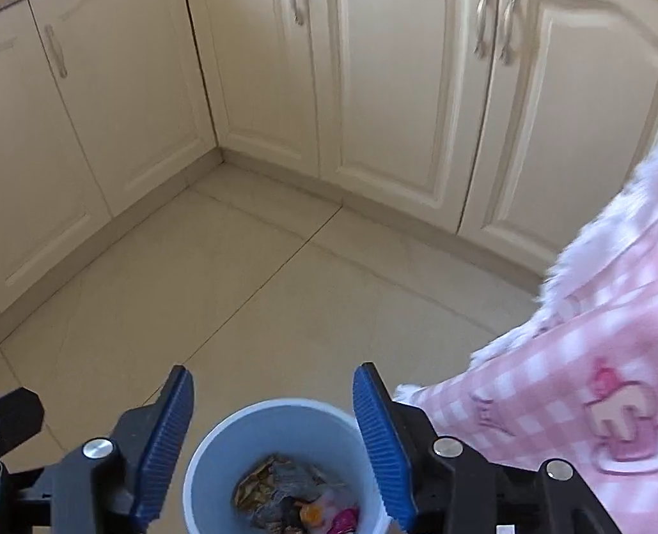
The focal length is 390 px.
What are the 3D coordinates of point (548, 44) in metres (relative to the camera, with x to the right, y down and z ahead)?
(0.392, -0.377, 0.523)

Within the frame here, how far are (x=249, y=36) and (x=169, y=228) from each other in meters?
0.596

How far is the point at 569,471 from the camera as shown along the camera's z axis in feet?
0.228

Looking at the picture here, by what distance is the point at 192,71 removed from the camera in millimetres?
1020

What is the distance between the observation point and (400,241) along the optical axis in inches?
40.98

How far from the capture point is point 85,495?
0.053 metres

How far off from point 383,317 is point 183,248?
1.869 feet

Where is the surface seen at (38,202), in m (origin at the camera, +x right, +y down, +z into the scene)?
(-0.707, -0.166, 0.774)

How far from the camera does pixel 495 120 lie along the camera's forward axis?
0.691 metres

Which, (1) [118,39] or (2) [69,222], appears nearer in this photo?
(1) [118,39]

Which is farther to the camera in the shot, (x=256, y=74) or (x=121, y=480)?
(x=256, y=74)

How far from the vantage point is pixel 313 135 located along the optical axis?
0.998 m

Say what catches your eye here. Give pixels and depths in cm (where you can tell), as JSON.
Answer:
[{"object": "pink checked cloth", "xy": [655, 391]}, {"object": "kitchen floor", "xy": [207, 296], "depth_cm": 92.5}, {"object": "pale blue bin", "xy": [281, 503], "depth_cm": 55.2}]

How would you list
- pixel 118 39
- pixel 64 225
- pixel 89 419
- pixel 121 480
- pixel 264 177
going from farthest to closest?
pixel 264 177 > pixel 64 225 > pixel 118 39 > pixel 89 419 > pixel 121 480

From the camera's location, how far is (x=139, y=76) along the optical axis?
0.874 metres

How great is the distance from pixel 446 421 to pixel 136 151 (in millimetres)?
1061

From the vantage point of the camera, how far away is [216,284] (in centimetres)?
95.0

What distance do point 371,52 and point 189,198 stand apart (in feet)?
2.417
